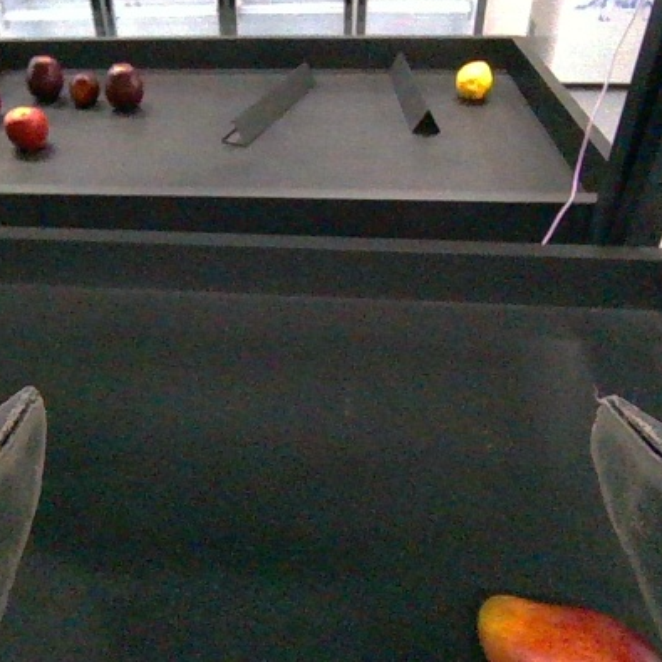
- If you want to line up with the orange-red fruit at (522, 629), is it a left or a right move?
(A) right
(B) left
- A
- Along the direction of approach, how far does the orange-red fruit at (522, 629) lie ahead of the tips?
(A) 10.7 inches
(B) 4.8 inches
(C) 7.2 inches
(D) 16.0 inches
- C
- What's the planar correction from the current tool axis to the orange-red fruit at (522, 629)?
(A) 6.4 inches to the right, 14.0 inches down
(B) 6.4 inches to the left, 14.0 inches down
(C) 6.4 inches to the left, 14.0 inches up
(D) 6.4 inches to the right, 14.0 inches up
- A
